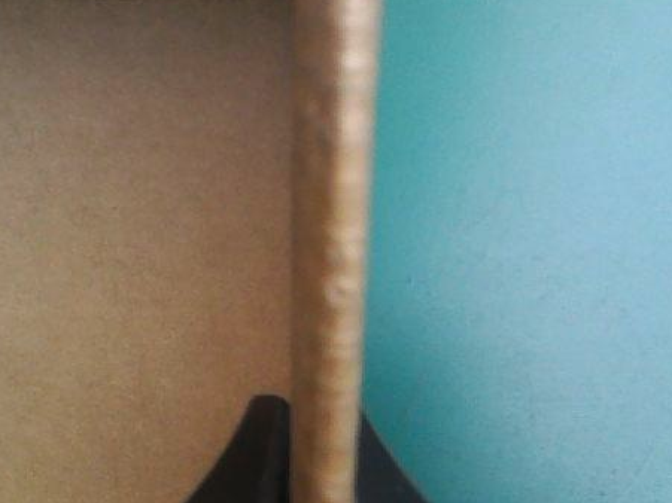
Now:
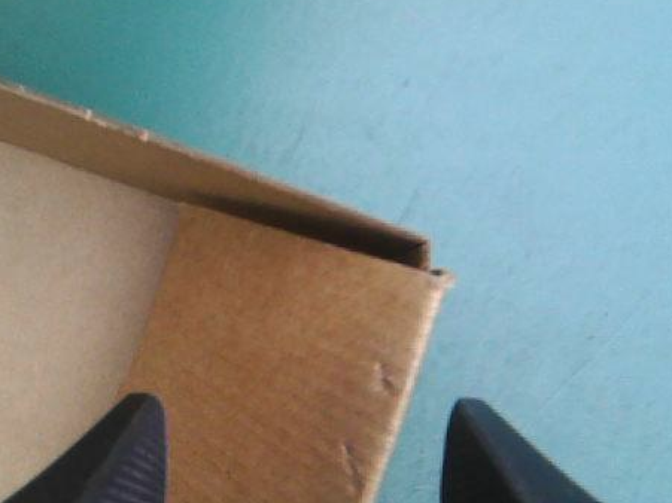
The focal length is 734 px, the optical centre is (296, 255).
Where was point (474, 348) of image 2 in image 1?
[502, 502]
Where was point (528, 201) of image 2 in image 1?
[540, 362]
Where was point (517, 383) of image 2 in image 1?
out of view
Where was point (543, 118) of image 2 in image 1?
[545, 289]
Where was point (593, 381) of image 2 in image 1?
out of view
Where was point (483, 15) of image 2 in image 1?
[484, 211]
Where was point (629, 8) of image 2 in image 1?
[613, 193]
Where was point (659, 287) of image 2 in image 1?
out of view
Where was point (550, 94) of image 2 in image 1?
[550, 269]
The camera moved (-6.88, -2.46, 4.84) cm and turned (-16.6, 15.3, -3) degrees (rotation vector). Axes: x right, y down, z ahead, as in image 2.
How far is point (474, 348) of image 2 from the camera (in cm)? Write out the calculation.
Same point in image 1: (502, 502)
Lens distortion: small
Without the rotation = (502, 502) rotated by (16.6, -15.3, 3) degrees = (288, 280)
Disparity in x = 288 − 474 = -186 px
Pixels from centre = 288 − 296 = -8 px
Depth = (focal length × move right − pixels from centre × move ahead) ÷ disparity = (734 × (-6.88) − (-8) × 4.84) ÷ (-186) = (-5049.92 − (-38.72)) ÷ (-186) = -5011.2 ÷ (-186) = 26.9 cm
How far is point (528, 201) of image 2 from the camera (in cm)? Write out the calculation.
Same point in image 1: (540, 362)
Lens distortion: small
Without the rotation = (540, 362) rotated by (16.6, -15.3, 3) degrees = (334, 154)
Disparity in x = 334 − 528 = -194 px
Pixels from centre = 334 − 296 = 38 px
Depth = (focal length × move right − pixels from centre × move ahead) ÷ disparity = (734 × (-6.88) − 38 × 4.84) ÷ (-194) = (-5049.92 − 183.92) ÷ (-194) = -5233.84 ÷ (-194) = 27.0 cm
